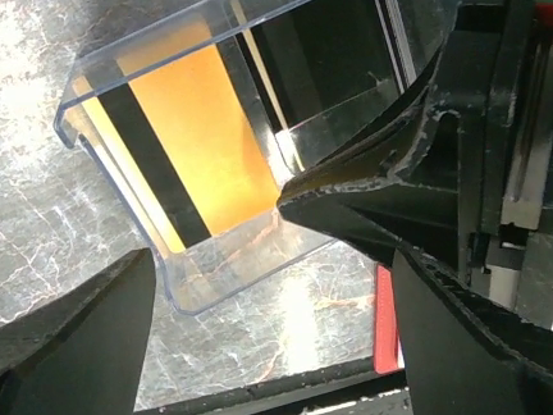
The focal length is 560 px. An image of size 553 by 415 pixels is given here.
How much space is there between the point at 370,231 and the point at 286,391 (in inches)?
7.17

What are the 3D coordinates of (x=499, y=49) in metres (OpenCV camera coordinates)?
(0.046, -0.033, 0.114)

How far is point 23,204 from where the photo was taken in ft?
0.797

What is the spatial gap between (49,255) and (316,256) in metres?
0.133

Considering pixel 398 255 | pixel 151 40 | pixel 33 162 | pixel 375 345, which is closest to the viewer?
pixel 398 255

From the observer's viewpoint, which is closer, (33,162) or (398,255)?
(398,255)

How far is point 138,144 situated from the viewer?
0.221m

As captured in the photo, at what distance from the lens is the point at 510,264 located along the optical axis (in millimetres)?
140

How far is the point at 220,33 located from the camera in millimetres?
209

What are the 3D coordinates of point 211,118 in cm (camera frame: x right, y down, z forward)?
(-2.6, -3.6, 22.6)

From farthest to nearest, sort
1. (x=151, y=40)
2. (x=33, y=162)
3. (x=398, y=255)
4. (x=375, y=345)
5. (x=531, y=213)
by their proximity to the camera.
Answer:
(x=375, y=345), (x=33, y=162), (x=151, y=40), (x=398, y=255), (x=531, y=213)

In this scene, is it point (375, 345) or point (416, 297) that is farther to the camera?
point (375, 345)

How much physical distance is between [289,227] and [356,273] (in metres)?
0.055

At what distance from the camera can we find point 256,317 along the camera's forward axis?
1.006ft

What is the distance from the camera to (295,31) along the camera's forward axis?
23.1cm

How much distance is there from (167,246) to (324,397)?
167 mm

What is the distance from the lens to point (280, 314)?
12.24 inches

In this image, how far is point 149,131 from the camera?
0.718 feet

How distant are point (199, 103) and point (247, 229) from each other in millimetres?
72

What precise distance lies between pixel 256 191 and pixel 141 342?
0.402 feet

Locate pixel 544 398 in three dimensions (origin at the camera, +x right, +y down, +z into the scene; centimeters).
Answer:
(3.2, 2.3, 6.6)

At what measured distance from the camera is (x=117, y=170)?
0.226 meters
